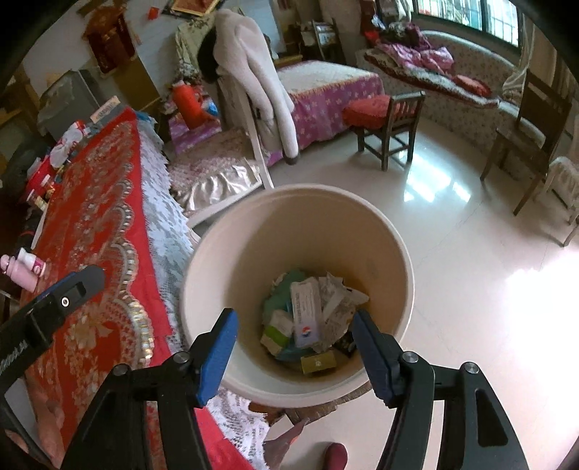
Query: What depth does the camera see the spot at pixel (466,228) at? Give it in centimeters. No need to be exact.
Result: The camera is 94 centimeters from the spot at pixel (466,228).
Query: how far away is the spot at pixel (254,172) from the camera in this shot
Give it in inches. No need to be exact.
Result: Maybe 31 inches.
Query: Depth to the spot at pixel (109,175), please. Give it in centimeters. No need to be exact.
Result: About 42 centimeters from the camera.
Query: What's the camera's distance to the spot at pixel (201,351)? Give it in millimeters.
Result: 77 millimeters or so.
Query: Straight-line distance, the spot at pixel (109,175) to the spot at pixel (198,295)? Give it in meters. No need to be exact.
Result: Around 0.48 meters.
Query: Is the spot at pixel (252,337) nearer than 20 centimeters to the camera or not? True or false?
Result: false
